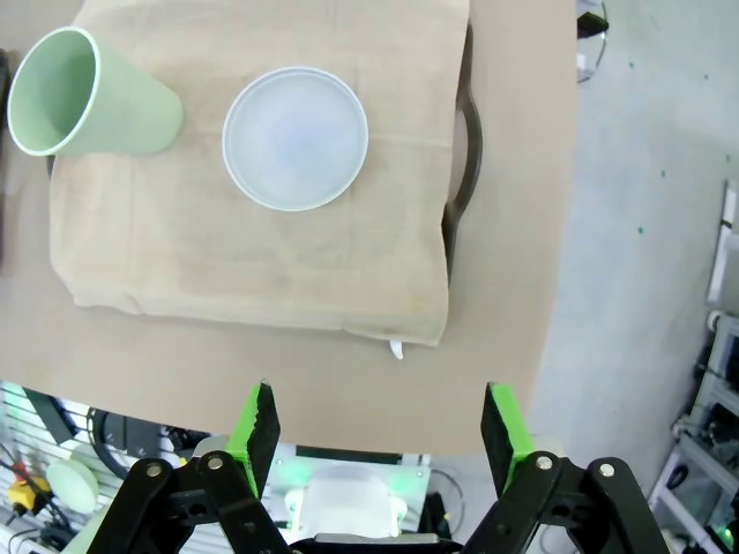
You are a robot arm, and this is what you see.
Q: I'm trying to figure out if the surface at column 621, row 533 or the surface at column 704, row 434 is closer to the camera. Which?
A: the surface at column 621, row 533
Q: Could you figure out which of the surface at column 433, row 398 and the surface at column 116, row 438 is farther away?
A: the surface at column 116, row 438
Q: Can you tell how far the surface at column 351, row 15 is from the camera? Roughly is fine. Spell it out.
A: three hundred eighteen millimetres
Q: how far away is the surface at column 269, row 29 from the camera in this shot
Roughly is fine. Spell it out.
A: three hundred twenty-one millimetres
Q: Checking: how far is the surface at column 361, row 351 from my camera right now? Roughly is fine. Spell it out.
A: four hundred two millimetres
